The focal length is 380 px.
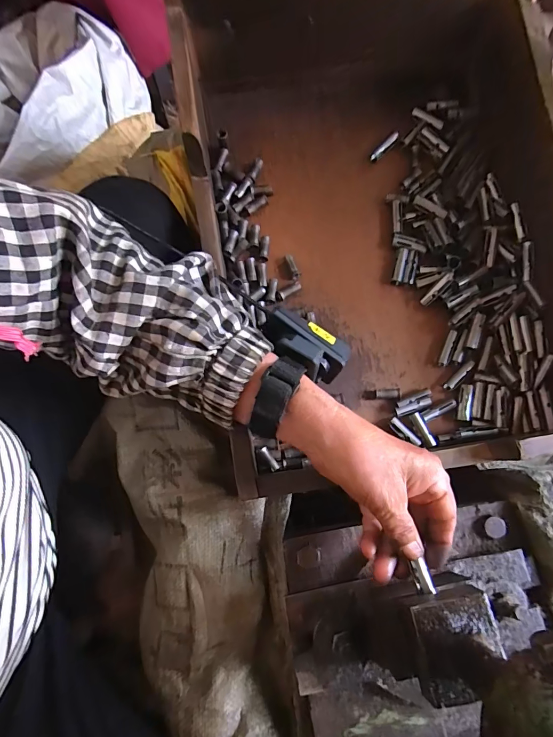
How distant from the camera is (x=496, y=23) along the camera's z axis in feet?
1.458

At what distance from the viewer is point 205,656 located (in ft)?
1.014

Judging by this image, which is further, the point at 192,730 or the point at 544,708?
the point at 192,730

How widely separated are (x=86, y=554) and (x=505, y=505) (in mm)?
549

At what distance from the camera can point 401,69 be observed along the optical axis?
481 millimetres

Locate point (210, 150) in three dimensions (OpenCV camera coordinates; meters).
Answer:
(-0.072, -0.237, 0.468)

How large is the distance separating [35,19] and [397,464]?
0.924 m

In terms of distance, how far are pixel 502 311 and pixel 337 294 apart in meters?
0.163

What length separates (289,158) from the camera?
0.457 m

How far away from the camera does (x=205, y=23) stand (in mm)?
405

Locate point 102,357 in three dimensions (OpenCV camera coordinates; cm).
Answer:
(-11.6, -0.4, 26.3)

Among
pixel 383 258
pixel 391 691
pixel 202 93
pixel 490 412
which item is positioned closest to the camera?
pixel 391 691

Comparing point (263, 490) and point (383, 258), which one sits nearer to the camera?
point (263, 490)

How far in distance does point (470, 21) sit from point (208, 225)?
35.3 centimetres

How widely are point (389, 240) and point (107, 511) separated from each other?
59.7cm

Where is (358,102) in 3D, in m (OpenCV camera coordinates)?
(0.102, -0.317, 0.514)

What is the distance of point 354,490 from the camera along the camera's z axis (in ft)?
0.828

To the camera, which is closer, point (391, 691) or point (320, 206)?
point (391, 691)

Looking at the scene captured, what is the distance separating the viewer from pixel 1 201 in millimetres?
230

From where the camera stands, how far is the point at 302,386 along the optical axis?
266 millimetres

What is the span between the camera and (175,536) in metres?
0.343

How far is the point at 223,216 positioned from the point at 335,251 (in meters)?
0.123

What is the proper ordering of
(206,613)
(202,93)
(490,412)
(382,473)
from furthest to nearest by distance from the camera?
1. (202,93)
2. (490,412)
3. (206,613)
4. (382,473)
